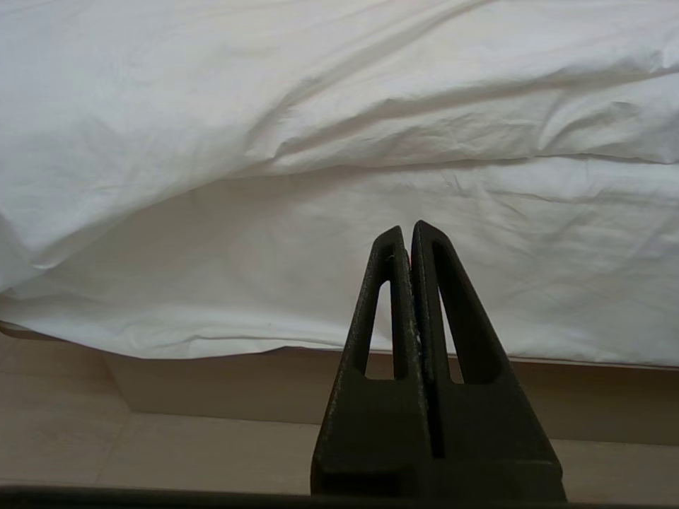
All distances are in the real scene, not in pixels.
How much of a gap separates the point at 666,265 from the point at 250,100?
453mm

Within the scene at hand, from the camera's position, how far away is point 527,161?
455 millimetres

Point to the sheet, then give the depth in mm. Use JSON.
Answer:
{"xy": [551, 268], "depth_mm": 498}

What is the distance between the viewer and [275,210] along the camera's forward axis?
19.67 inches

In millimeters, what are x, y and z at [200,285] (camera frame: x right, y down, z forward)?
(-168, 37, 579)

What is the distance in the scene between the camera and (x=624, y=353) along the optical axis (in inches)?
21.06

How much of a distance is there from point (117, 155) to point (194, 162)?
0.215 ft

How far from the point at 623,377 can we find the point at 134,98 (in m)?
0.751

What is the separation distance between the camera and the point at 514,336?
54.4 cm

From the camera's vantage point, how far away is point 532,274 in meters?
0.505

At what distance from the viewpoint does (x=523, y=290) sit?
1.700 feet

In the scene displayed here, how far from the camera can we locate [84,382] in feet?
3.059

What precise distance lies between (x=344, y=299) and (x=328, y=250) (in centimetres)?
6.8

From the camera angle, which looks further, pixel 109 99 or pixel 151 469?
pixel 151 469

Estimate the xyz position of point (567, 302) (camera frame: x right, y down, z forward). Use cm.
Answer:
(26.2, 5.5, 51.8)

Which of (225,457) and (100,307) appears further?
(225,457)

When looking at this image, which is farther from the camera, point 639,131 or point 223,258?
point 223,258

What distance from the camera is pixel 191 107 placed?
15.84 inches
